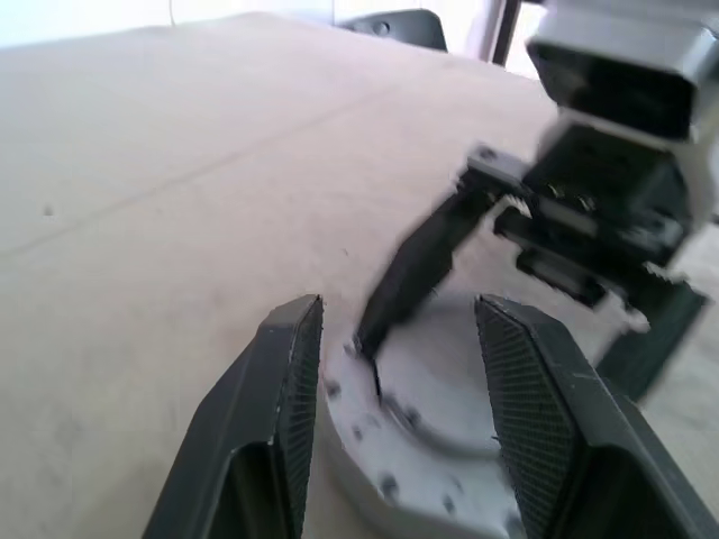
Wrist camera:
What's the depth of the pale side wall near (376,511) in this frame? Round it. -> About 12 centimeters.
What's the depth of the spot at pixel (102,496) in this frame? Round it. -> About 14 centimeters.
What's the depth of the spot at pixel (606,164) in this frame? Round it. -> About 13 centimeters.
